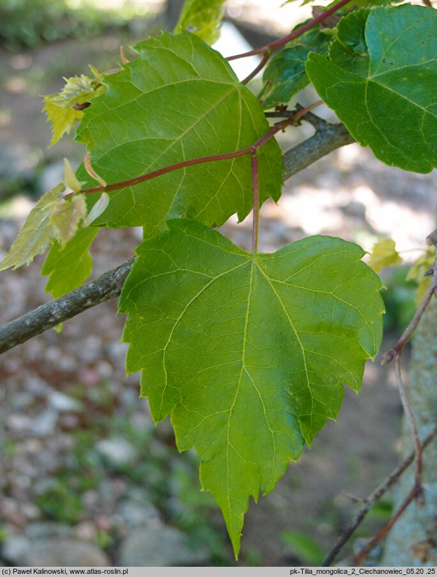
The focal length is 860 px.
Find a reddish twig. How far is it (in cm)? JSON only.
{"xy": [206, 159], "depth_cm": 20.6}
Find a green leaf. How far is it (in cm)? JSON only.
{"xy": [247, 349], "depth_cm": 20.6}
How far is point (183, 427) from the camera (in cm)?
20.6
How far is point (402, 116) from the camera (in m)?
0.203
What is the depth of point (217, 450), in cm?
20.4
